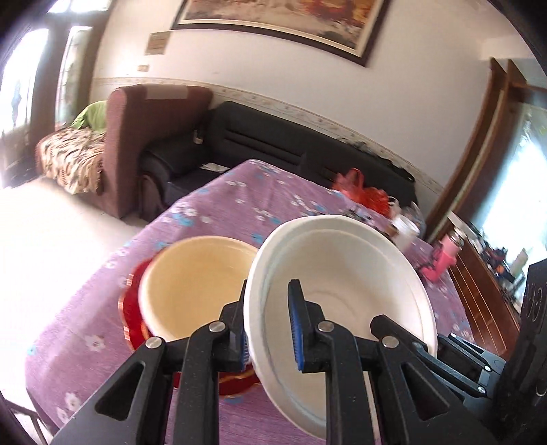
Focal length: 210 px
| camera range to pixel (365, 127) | 1483 mm |
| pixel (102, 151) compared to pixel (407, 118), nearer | Pixel (102, 151) |
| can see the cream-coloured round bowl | Yes |
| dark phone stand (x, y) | Not in frame |
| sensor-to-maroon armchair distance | 1083 mm |
